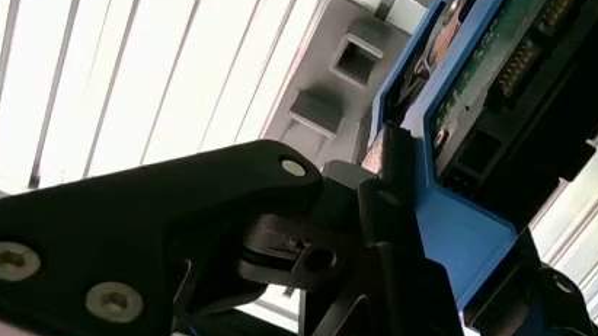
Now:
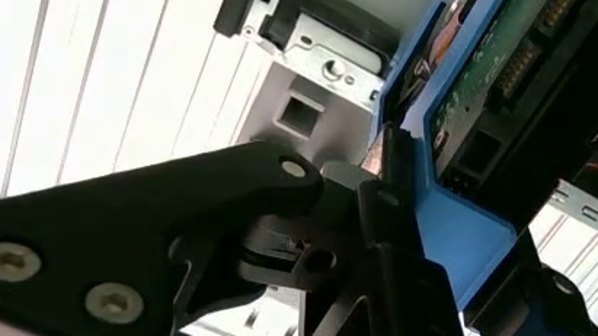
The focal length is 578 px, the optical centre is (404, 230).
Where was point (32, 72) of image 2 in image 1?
[74, 19]
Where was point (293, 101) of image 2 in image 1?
[350, 45]
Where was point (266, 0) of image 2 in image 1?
out of view
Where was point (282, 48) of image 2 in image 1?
out of view
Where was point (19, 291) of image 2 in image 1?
on the gripper
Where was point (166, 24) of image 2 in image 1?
out of view
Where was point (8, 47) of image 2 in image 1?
out of view
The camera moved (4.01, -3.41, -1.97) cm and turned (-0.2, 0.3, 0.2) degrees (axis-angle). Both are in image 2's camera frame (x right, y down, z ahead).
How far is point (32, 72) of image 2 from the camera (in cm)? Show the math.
Match in image 1: (74, 19)
Lens distortion: small
With the camera's turn undone = (74, 19) rotated by (0.2, -0.3, -0.2) degrees = (69, 17)
Disparity in y = 17 − 72 = -55 px
Pixels from centre = 17 − 230 = -213 px
Depth = (focal length × move down − pixels from centre × move ahead) / disparity = (578 × (-3.41) − (-213) × (-1.97)) / (-55) = (-1970.98 − 419.61) / (-55) = -2390.59 / (-55) = 43.5 cm
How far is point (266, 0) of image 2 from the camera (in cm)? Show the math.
Match in image 1: out of view, so can't triangulate
Depth by eye ≈ 25.7 cm
